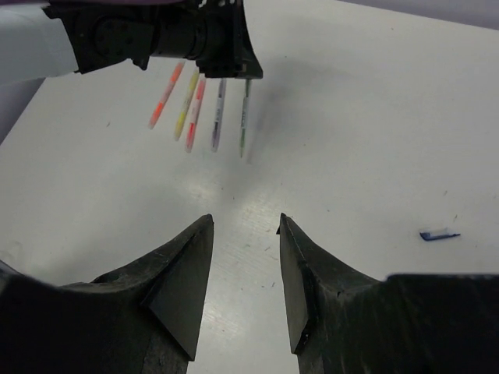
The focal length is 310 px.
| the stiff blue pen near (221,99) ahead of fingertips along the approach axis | 394 millimeters |
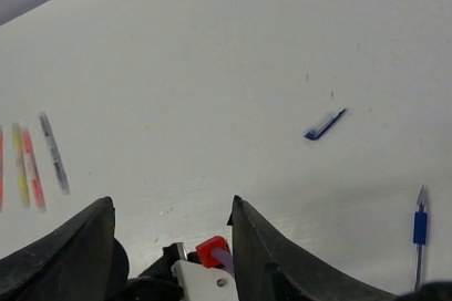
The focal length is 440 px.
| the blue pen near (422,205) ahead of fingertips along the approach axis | 142 millimeters |
